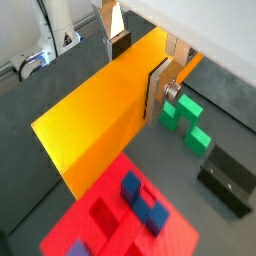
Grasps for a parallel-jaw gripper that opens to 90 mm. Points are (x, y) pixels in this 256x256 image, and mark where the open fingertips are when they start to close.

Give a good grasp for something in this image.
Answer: [[146, 208], [167, 233]]

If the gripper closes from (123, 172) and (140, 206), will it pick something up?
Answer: Yes

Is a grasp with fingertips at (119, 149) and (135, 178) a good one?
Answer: No

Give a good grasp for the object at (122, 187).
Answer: [[122, 170], [139, 211]]

